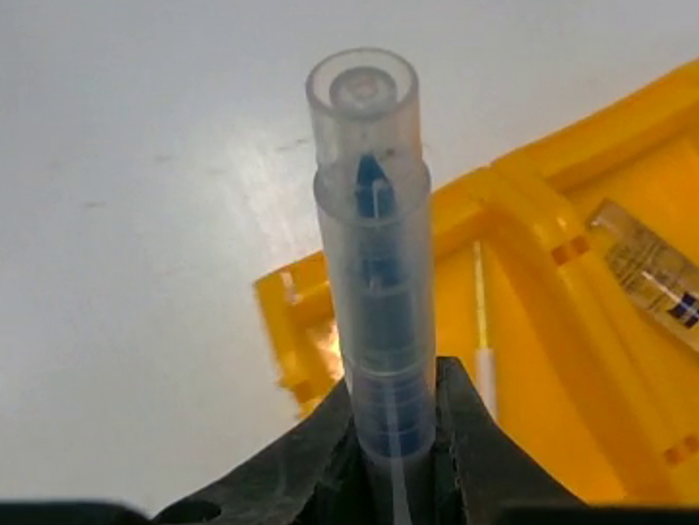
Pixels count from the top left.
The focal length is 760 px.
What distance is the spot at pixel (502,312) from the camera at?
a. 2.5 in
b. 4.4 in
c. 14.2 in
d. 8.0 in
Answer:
c. 14.2 in
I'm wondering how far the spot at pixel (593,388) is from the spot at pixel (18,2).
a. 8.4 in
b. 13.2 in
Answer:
b. 13.2 in
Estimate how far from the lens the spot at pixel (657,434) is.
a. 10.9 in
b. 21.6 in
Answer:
a. 10.9 in
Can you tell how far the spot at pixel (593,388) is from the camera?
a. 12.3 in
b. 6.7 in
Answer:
a. 12.3 in
